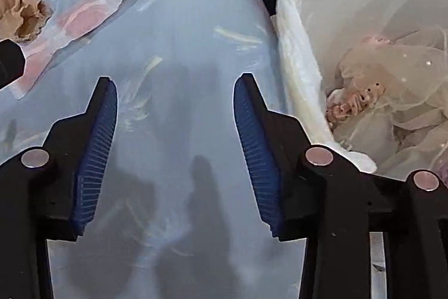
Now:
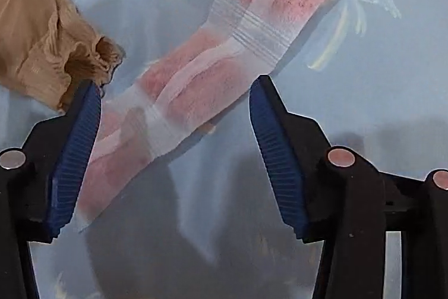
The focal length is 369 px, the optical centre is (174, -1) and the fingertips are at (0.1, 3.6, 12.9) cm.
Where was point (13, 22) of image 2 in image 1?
out of view
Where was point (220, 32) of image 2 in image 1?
out of view
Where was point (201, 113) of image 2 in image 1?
[80, 31]
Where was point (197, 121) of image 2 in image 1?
[77, 35]
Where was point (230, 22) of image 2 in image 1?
out of view
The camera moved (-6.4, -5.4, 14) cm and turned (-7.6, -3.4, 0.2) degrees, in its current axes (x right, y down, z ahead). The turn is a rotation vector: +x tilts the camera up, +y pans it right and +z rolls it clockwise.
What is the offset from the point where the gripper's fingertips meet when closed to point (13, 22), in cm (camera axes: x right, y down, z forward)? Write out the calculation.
In image 1: out of view, so can't triangulate
Depth ≈ 18.6 cm
Right of the camera ≈ -8.7 cm
Down from the camera ≈ 1.2 cm
From the fingertips = (right, down, depth) − fingertips = (-8.7, 1.2, 18.6) − (0.1, 3.6, 12.9) = (-8.8, -2.4, 5.7) cm
Would closing now pinch that exact spot? no
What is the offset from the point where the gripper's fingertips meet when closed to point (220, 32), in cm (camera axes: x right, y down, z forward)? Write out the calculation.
In image 1: out of view, so can't triangulate
Depth ≈ 14.9 cm
Right of the camera = (x − centre x) × depth ÷ focal length = (220 − 174) × 14.9 ÷ 369 = 1.9 cm
Down from the camera = (y − centre y) × depth ÷ focal length = (32 − (-1)) × 14.9 ÷ 369 = 1.3 cm
From the fingertips = (right, down, depth) − fingertips = (1.9, 1.3, 14.9) − (0.1, 3.6, 12.9) = (1.8, -2.3, 2.0) cm
Would closing now pinch that exact spot? no
